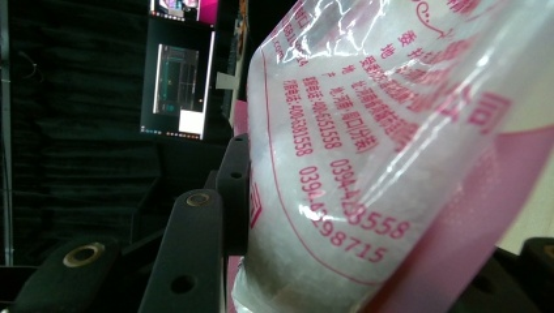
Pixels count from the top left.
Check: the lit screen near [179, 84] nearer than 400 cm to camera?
yes
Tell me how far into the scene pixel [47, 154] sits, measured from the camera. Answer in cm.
215.2
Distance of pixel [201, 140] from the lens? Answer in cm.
193.0
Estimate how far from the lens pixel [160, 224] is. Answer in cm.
173.5
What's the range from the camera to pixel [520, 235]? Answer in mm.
195
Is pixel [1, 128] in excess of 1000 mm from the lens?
yes
